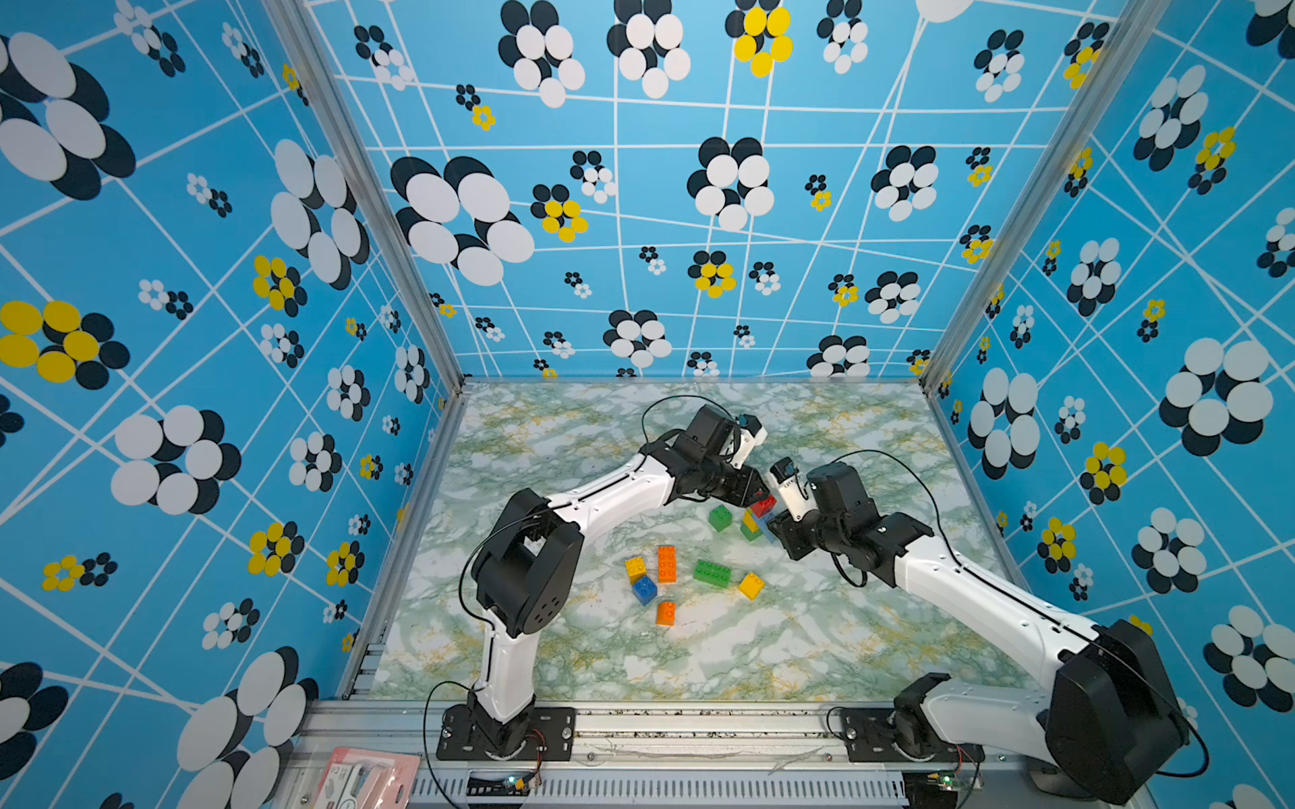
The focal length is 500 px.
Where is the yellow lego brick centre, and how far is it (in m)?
(751, 586), 0.885 m
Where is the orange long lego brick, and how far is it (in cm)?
(667, 557), 92.3 cm
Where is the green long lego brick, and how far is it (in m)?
(705, 572), 0.901 m
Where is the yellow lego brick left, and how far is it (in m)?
(635, 568), 0.888 m
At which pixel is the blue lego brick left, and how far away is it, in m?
(645, 590), 0.862 m
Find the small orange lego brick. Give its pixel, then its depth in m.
(666, 612), 0.849 m
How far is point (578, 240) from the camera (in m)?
0.982
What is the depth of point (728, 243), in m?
0.995
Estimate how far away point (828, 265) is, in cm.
103.1
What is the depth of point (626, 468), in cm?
62.6
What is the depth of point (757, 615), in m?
0.871
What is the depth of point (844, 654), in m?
0.829
